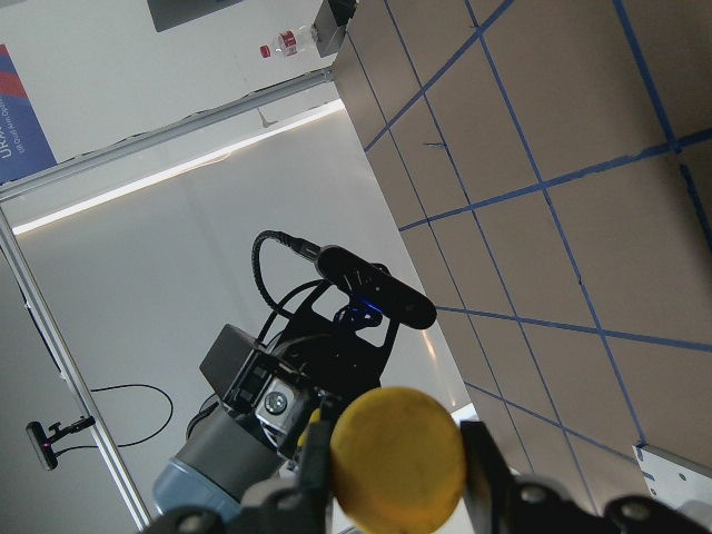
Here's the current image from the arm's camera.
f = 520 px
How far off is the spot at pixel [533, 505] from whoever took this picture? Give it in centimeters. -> 10.8
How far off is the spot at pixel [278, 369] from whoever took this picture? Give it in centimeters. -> 23.5
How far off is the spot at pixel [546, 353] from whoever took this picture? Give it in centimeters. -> 96.2
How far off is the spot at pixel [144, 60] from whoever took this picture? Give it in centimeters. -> 228.8
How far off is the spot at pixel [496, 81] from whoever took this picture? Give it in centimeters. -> 75.6
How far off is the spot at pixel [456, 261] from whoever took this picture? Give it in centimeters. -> 117.1
